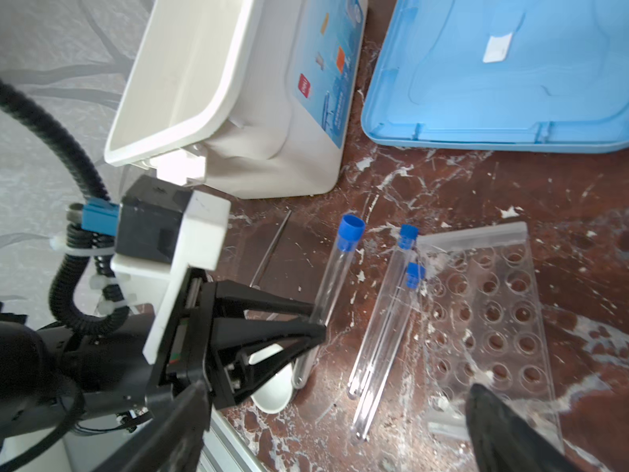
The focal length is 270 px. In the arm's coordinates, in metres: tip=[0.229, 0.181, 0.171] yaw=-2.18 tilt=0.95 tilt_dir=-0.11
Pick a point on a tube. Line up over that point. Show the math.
Tube: pixel (402, 254)
Spot straight below the gripper: (439, 362)
Gap right in the picture ≈ -0.023 m
Gap up in the picture ≈ 0.091 m
Picture right, in the arm's axes = (cos(yaw), sin(yaw)) = (cos(-2.18), sin(-2.18)) = (-0.572, -0.820)
Picture up, in the arm's axes = (-sin(yaw), cos(yaw)) = (0.820, -0.572)
Move = gap right · picture right + gap up · picture up = -0.023 · (-0.572, -0.820) + 0.091 · (0.820, -0.572) = (0.088, -0.033) m
Goal = tip + move = (0.229, 0.181) + (0.088, -0.033) = (0.317, 0.148) m
Length of the move = √(0.088² + (-0.033)²) = 0.094 m
Lined up before the move (within 0.02 m)? 0.094 ≥ 0.02, so no
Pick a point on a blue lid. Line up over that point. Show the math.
Blue lid: pixel (351, 225)
Spot straight below the gripper: (439, 362)
Gap right in the picture ≈ -0.015 m
Gap up in the picture ≈ 0.080 m
Picture right, in the arm's axes = (cos(yaw), sin(yaw)) = (cos(-2.18), sin(-2.18)) = (-0.572, -0.820)
Picture up, in the arm's axes = (-sin(yaw), cos(yaw)) = (0.820, -0.572)
Move = gap right · picture right + gap up · picture up = -0.015 · (-0.572, -0.820) + 0.080 · (0.820, -0.572) = (0.074, -0.033) m
Goal = tip + move = (0.229, 0.181) + (0.074, -0.033) = (0.303, 0.148) m
Length of the move = √(0.074² + (-0.033)²) = 0.081 m
Lined up before the move (within 0.02 m)? 0.081 ≥ 0.02, so no
